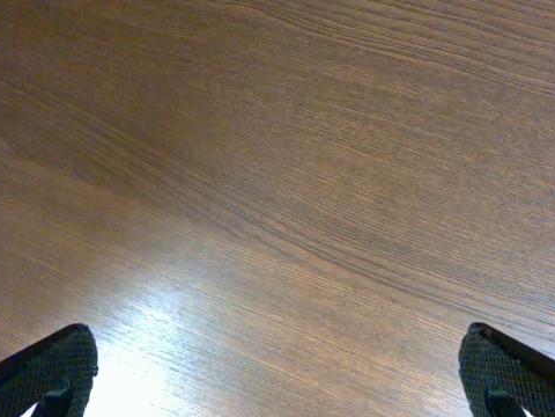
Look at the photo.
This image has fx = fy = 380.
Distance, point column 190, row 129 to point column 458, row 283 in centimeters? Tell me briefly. About 24.5 centimetres apart.
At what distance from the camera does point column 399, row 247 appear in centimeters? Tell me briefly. Point column 399, row 247 sits about 28.6 centimetres away.
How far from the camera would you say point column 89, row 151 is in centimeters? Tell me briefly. The depth is 34.5 centimetres.
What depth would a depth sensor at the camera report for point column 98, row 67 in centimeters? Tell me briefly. Its depth is about 33.1 centimetres.
